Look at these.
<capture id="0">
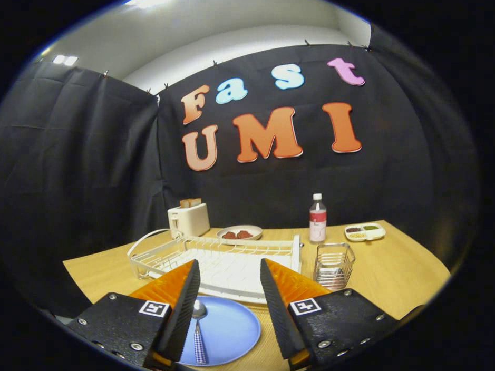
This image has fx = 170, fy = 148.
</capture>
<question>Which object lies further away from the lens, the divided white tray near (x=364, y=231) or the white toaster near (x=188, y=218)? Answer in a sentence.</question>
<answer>Of the divided white tray near (x=364, y=231) and the white toaster near (x=188, y=218), the more remote from the camera is the white toaster.</answer>
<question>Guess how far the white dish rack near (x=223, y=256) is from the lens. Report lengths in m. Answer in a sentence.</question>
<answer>Along the camera's viewing axis, the white dish rack near (x=223, y=256) is 0.49 m out.</answer>
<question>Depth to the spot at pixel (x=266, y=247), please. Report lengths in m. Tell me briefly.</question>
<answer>The spot at pixel (x=266, y=247) sits 0.52 m from the camera.</answer>
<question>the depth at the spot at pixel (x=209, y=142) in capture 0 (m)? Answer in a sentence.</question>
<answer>The spot at pixel (x=209, y=142) in capture 0 appears at a camera distance of 1.00 m.</answer>
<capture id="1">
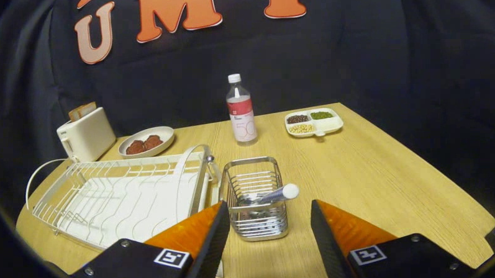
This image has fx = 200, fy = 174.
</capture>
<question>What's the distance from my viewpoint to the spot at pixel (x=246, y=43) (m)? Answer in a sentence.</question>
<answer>The distance from the camera to the spot at pixel (x=246, y=43) is 0.64 m.</answer>
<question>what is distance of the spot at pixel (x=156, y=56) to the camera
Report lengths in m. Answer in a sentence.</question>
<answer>From where the picture was taken, the spot at pixel (x=156, y=56) is about 0.66 m away.</answer>
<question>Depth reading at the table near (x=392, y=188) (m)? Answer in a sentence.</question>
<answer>The image puts the table near (x=392, y=188) at a depth of 0.27 m.</answer>
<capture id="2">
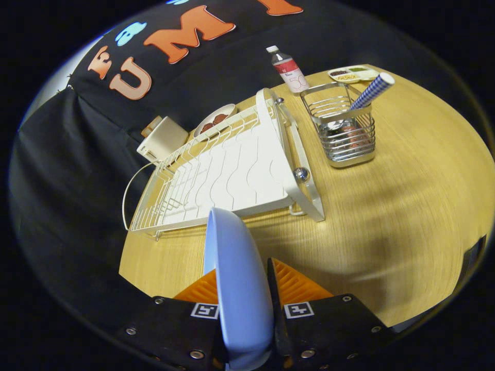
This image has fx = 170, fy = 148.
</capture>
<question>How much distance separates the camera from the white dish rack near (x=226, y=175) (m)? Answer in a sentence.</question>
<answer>In camera coordinates, the white dish rack near (x=226, y=175) has a depth of 0.35 m.</answer>
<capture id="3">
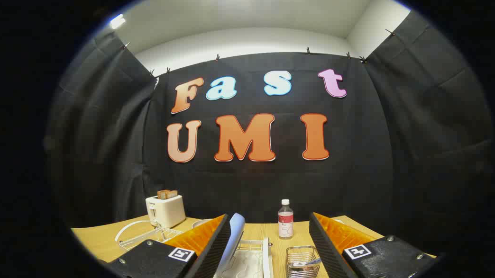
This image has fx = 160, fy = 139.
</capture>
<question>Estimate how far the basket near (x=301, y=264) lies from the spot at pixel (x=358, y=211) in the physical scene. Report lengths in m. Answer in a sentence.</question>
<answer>The real-world distance between the spot at pixel (x=358, y=211) and the basket near (x=301, y=264) is approximately 0.70 m.</answer>
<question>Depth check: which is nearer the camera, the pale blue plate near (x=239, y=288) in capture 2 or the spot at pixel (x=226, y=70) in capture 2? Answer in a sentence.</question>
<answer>Between the pale blue plate near (x=239, y=288) in capture 2 and the spot at pixel (x=226, y=70) in capture 2, the lens is nearest to the pale blue plate near (x=239, y=288) in capture 2.</answer>
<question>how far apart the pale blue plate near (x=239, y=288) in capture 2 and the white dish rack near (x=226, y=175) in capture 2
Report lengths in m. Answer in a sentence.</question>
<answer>The actual distance between the pale blue plate near (x=239, y=288) in capture 2 and the white dish rack near (x=226, y=175) in capture 2 is close to 0.30 m.</answer>
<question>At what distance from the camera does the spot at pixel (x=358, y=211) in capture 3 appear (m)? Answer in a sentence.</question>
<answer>As far as I can tell, the spot at pixel (x=358, y=211) in capture 3 is 0.63 m from the camera.</answer>
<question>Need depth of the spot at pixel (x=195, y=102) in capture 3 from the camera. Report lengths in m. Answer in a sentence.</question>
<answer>The z-distance from the camera to the spot at pixel (x=195, y=102) in capture 3 is 1.04 m.</answer>
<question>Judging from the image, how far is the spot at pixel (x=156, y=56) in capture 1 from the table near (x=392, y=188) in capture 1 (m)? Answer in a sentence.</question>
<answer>Measured point to point, the spot at pixel (x=156, y=56) in capture 1 and the table near (x=392, y=188) in capture 1 are 0.84 m apart.</answer>
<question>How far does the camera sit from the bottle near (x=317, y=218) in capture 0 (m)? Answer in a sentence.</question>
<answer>The bottle near (x=317, y=218) in capture 0 sits 0.52 m from the camera.</answer>
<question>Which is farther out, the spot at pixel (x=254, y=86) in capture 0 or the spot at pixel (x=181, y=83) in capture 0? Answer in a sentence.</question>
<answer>Of the spot at pixel (x=254, y=86) in capture 0 and the spot at pixel (x=181, y=83) in capture 0, the one farther from the camera is the spot at pixel (x=181, y=83) in capture 0.</answer>
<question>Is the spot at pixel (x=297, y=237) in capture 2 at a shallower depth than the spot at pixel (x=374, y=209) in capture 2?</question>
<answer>No</answer>
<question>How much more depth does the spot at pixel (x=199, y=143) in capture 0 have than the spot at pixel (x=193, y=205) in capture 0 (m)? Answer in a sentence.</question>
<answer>The depth gap between the spot at pixel (x=193, y=205) in capture 0 and the farther spot at pixel (x=199, y=143) in capture 0 is 0.28 m.</answer>
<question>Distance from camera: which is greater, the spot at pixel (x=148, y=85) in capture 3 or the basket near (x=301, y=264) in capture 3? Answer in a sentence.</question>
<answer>As for the spot at pixel (x=148, y=85) in capture 3 and the basket near (x=301, y=264) in capture 3, the farther away is the spot at pixel (x=148, y=85) in capture 3.</answer>
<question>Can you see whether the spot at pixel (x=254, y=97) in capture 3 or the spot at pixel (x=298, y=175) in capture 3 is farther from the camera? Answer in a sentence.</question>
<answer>Measured from the camera, the farther of the spot at pixel (x=254, y=97) in capture 3 and the spot at pixel (x=298, y=175) in capture 3 is the spot at pixel (x=254, y=97) in capture 3.</answer>
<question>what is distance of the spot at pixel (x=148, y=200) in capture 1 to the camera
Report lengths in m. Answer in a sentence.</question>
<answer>The camera sees the spot at pixel (x=148, y=200) in capture 1 at a depth of 0.34 m.</answer>
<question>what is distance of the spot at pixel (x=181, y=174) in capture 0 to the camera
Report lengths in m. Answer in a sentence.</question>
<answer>The camera is separated from the spot at pixel (x=181, y=174) in capture 0 by 1.09 m.</answer>
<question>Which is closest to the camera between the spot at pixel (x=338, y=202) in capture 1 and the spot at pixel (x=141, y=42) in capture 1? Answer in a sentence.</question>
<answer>Of the spot at pixel (x=338, y=202) in capture 1 and the spot at pixel (x=141, y=42) in capture 1, the one in front from the camera's view is the spot at pixel (x=338, y=202) in capture 1.</answer>
